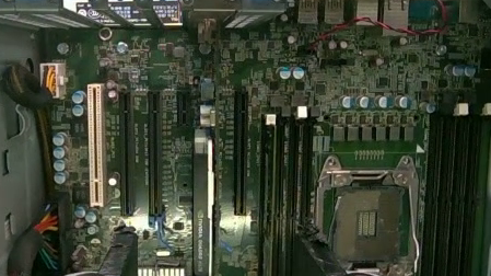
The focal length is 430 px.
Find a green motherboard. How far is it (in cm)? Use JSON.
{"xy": [230, 139], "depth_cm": 31.0}
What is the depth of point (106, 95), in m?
0.304
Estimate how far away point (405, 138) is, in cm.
30.9
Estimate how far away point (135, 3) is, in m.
0.199
